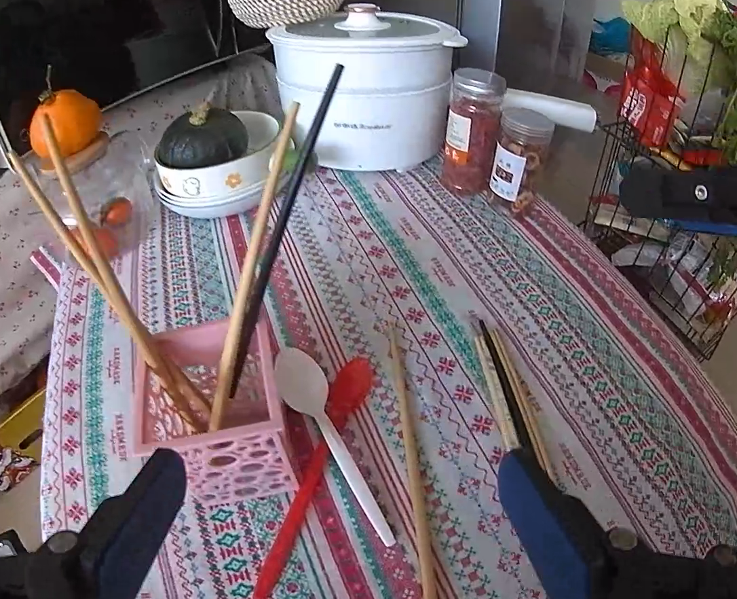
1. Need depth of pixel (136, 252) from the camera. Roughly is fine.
Looks like 41 centimeters.
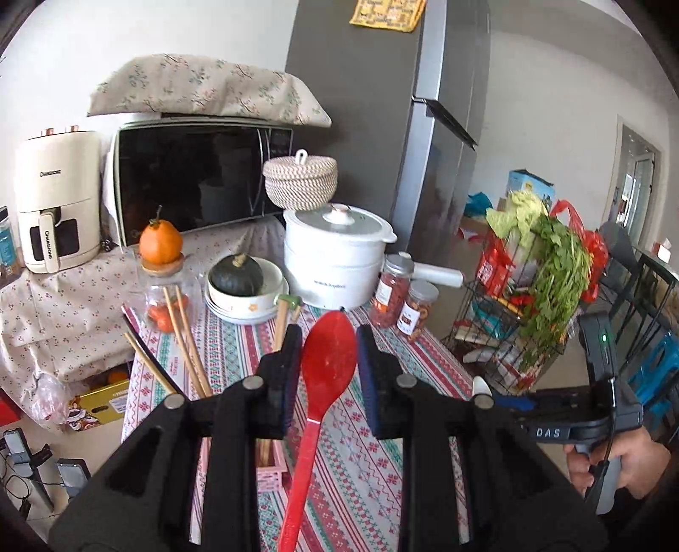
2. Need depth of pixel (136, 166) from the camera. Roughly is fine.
Looks like 37 centimeters.
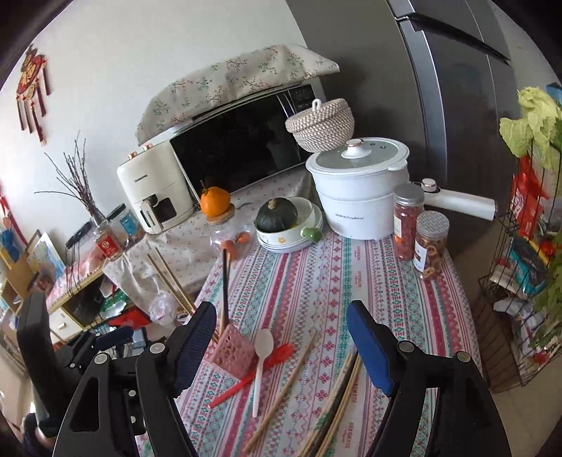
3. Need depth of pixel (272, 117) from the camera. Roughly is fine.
Looks like 54 centimeters.
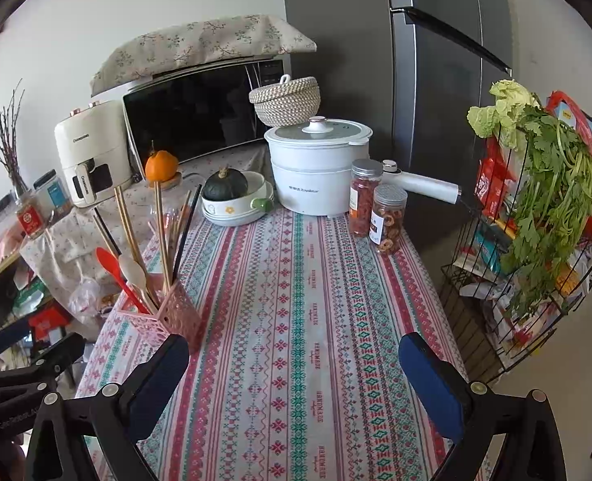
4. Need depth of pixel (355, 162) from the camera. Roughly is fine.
Looks like 43 centimeters.
